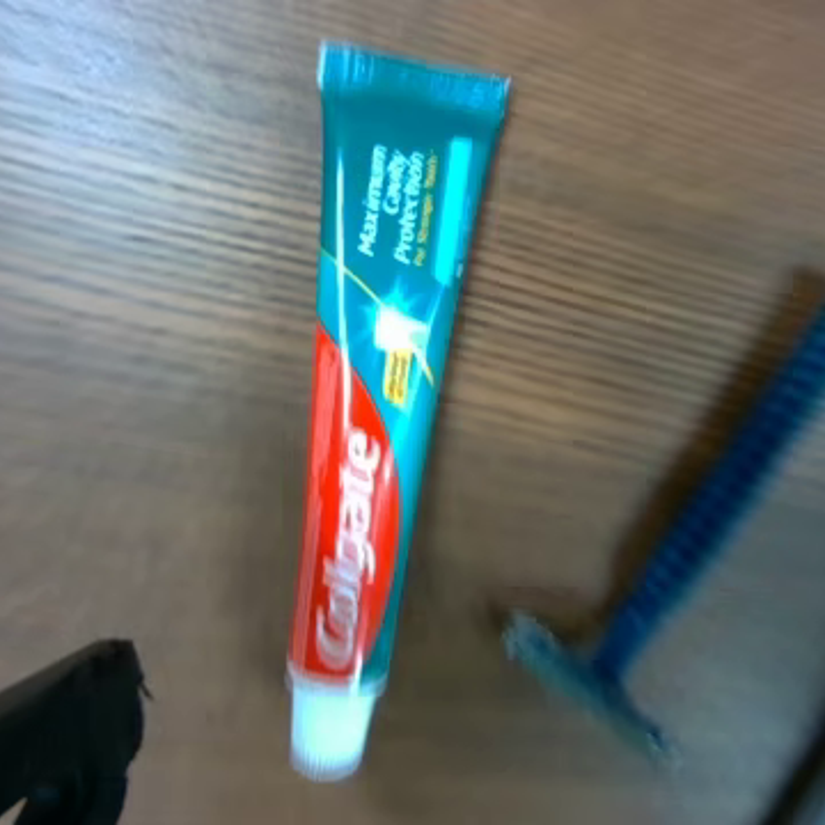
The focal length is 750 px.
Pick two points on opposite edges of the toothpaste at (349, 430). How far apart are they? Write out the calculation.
Real span ≈ 14.7 cm
Opposite edges: (291, 753), (416, 63)
Apparent span = √((416 − 291)² + (753 − 63)²) = 701 px
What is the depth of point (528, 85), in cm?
14.9
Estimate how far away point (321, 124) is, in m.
0.146
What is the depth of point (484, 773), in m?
0.189
